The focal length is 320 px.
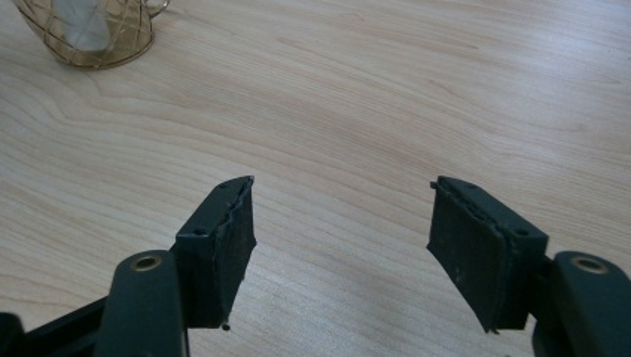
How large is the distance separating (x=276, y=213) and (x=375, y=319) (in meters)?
0.065

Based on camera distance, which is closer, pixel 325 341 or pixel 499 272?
pixel 499 272

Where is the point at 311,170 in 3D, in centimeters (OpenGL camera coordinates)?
(-0.2, 0.4, -17.4)

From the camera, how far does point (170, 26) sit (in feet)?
0.836

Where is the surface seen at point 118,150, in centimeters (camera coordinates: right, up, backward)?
(-11.0, 1.5, -17.9)

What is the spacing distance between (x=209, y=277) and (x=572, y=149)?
21.3cm

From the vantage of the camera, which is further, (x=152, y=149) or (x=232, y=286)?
(x=152, y=149)

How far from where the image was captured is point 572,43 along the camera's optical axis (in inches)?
9.99

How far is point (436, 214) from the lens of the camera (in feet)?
0.336

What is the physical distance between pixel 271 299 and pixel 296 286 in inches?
0.46

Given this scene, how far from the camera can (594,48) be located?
251 mm

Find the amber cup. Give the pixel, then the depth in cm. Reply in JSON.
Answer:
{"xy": [91, 30], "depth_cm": 20.4}

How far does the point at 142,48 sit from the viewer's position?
23.1 centimetres

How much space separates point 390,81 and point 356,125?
1.99 inches

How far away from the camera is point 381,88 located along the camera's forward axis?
216mm

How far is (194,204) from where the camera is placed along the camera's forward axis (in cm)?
16.0

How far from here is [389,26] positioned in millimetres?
263

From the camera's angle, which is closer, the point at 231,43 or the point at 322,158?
the point at 322,158
